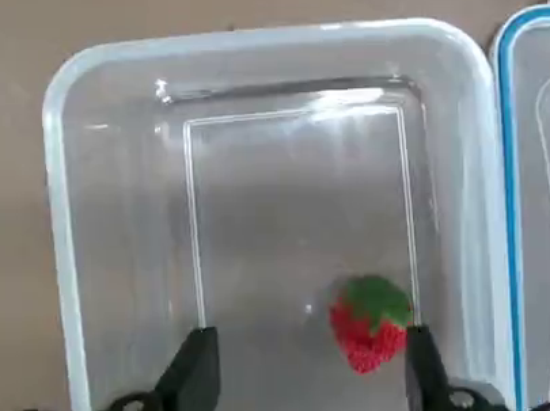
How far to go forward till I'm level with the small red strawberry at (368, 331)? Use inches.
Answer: About 1.7 inches along the axis.
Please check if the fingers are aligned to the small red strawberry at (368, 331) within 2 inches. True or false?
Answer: true
